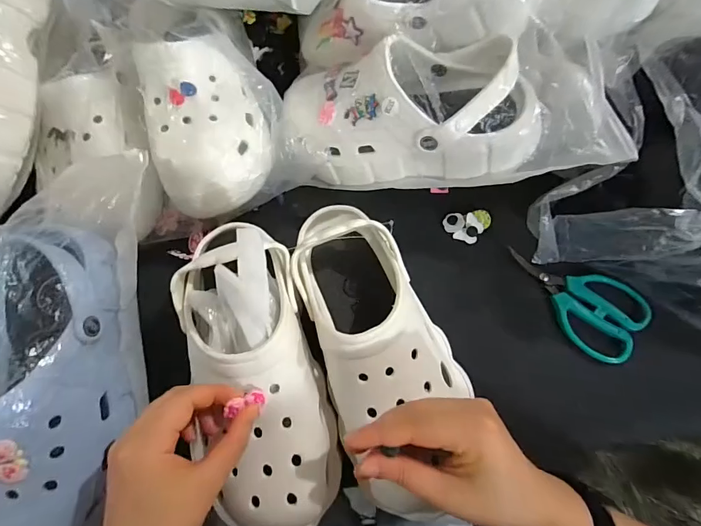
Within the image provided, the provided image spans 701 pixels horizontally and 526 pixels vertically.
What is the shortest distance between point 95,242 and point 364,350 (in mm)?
240

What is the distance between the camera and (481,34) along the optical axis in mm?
348

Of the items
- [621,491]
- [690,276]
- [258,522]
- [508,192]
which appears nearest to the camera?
[258,522]

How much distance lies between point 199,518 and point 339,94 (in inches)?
13.95

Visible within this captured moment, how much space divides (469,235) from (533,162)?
100 mm

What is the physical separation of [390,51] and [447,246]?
203 millimetres

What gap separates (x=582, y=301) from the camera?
1.316ft

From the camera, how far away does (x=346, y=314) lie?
1.182 feet

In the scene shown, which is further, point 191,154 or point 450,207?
point 450,207

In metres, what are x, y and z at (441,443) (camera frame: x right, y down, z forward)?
(0.055, 0.108, 0.234)

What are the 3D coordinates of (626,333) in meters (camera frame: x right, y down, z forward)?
(0.265, 0.067, 0.376)

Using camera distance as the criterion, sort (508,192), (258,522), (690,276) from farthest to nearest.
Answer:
(508,192) → (690,276) → (258,522)

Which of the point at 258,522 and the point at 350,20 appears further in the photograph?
the point at 350,20

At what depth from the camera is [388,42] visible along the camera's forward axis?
33.6 cm

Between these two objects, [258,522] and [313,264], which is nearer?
[258,522]

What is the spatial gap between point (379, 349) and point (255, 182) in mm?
220

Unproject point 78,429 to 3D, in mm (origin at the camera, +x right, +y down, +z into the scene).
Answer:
(-204, 125, 294)

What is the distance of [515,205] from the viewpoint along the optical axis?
430mm

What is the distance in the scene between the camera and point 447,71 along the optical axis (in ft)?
1.217

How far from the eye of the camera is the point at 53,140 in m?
0.369

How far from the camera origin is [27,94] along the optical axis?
1.122 ft

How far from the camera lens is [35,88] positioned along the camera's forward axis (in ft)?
1.161

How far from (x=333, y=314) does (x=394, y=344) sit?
78 mm
